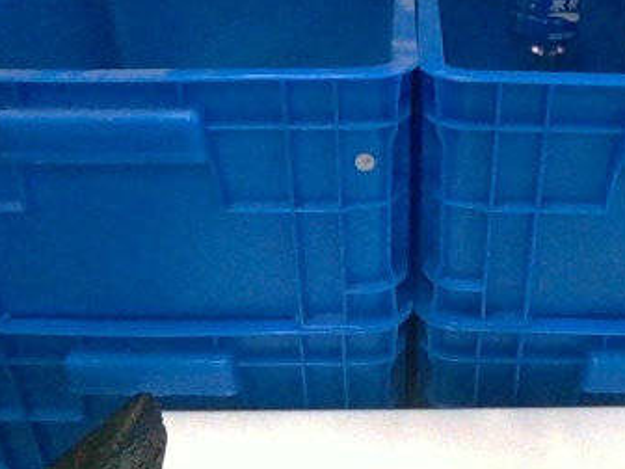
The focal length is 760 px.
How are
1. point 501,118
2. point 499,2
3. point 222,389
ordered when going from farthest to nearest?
point 499,2 → point 222,389 → point 501,118

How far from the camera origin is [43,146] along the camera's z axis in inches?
15.43

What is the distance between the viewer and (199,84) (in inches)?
14.82

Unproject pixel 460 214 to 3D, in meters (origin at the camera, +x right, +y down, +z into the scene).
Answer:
(0.083, -0.011, 0.412)

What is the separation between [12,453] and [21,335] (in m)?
0.105

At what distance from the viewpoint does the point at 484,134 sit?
383 mm

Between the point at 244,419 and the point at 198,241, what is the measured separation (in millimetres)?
114

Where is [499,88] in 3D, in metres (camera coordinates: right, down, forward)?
(0.092, -0.072, 0.364)

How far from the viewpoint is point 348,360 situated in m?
0.459

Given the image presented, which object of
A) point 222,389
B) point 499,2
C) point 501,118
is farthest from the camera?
point 499,2

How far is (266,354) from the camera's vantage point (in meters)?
0.460

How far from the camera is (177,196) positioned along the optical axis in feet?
1.350

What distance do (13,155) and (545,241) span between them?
0.282 meters

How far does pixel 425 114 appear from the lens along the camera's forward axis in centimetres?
39.4

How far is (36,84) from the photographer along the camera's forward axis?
15.14 inches

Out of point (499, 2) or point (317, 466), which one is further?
point (499, 2)

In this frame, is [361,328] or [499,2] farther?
[499,2]

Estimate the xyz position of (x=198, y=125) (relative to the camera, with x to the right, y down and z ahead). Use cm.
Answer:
(-5.4, -5.3, 37.7)

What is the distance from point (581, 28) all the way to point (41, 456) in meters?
0.603

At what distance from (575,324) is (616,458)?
8.0 cm

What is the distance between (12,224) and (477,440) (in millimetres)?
285

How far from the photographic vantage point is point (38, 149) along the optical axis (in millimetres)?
394

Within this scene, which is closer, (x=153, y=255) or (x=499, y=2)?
(x=153, y=255)
